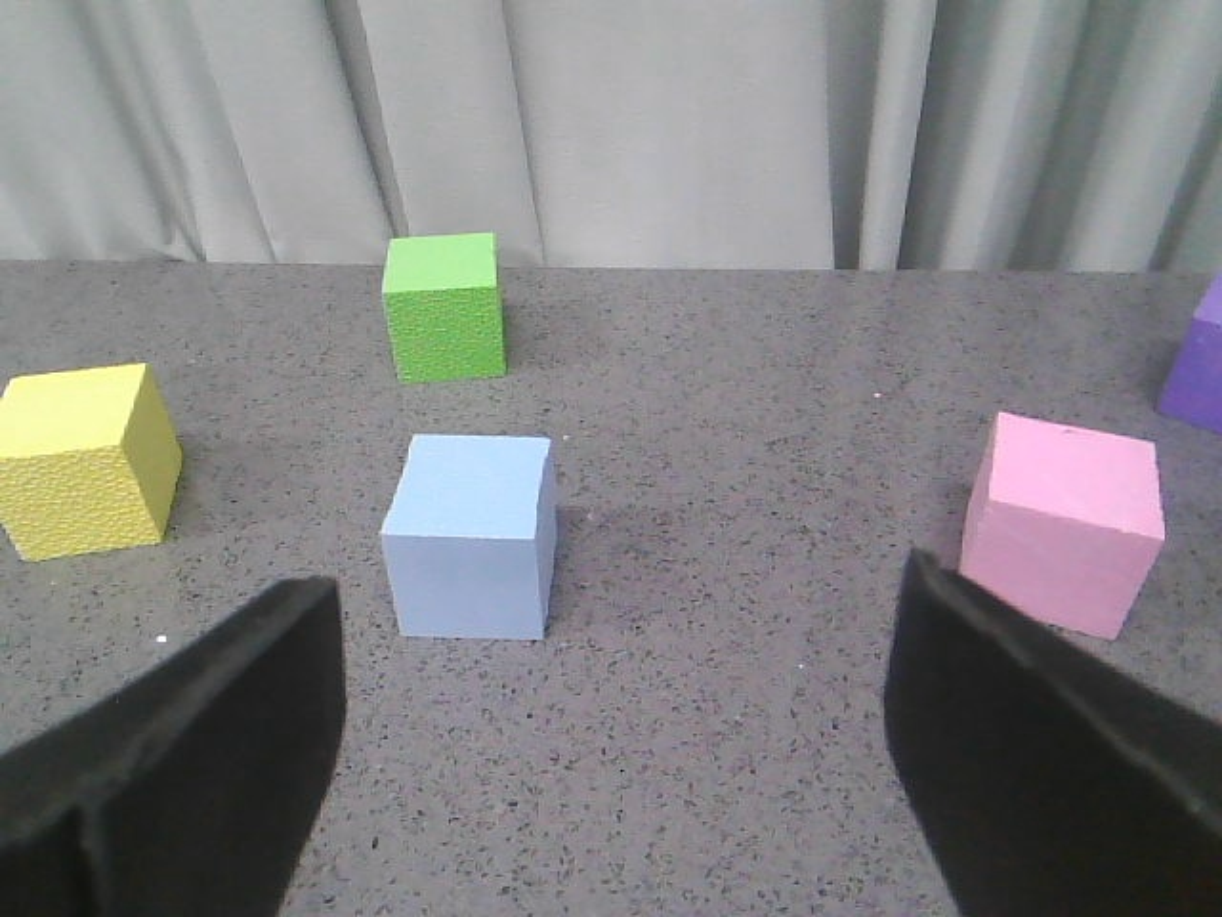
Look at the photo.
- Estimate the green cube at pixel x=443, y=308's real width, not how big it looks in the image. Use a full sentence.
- The width of the green cube at pixel x=443, y=308 is 0.063 m.
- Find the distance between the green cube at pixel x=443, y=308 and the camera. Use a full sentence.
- The estimated depth of the green cube at pixel x=443, y=308 from the camera is 0.507 m.
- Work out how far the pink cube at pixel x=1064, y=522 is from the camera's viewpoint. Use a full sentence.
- Relative to the camera, the pink cube at pixel x=1064, y=522 sits at a depth of 0.360 m.
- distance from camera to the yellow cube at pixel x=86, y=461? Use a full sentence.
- Looking through the camera, the yellow cube at pixel x=86, y=461 is about 0.402 m away.
